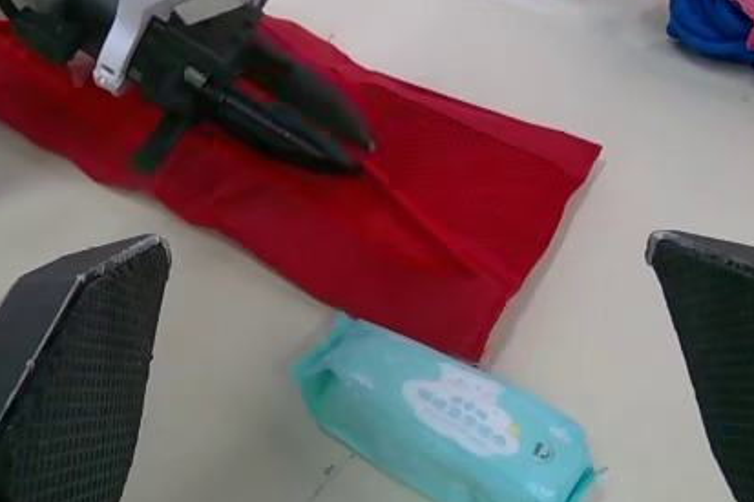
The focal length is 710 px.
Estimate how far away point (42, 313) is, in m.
0.071
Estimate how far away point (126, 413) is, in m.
0.083
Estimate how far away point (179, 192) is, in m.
0.315
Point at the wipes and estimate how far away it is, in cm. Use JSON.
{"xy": [450, 428], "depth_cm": 22.4}
